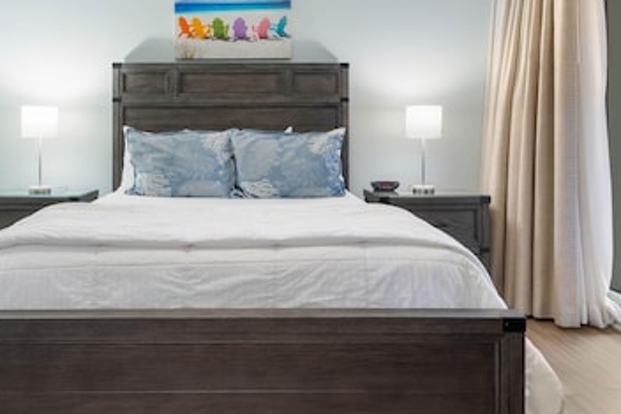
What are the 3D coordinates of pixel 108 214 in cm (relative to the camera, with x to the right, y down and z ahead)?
(-80, 3, 247)

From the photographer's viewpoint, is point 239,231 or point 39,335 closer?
point 39,335

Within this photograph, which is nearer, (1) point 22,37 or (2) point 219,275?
(2) point 219,275

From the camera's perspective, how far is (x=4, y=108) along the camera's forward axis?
4.08 m

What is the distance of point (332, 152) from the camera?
3.57 metres

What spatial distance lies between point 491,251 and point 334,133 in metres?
1.26

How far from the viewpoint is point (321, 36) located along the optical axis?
4.29 meters

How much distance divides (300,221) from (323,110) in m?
1.90

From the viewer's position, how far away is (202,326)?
64.8 inches

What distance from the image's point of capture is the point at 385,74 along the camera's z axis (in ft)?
14.3

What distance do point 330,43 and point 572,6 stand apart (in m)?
1.45

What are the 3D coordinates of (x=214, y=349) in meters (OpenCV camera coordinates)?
(-0.25, 0.36, 1.65)

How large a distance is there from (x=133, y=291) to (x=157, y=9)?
2.90m

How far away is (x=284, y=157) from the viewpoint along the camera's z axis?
11.4 feet

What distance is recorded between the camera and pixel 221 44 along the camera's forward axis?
13.7 feet

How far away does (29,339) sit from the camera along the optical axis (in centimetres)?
158

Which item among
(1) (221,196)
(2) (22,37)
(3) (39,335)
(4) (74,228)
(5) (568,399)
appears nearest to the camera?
(3) (39,335)

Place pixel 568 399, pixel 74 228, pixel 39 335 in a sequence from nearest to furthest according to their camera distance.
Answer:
1. pixel 39 335
2. pixel 74 228
3. pixel 568 399

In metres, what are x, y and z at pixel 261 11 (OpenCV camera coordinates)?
(-0.33, -1.32, 4.20)

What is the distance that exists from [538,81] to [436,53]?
2.63ft

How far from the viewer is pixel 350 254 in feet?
6.21

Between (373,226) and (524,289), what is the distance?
2106mm

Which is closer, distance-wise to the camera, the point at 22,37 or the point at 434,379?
the point at 434,379
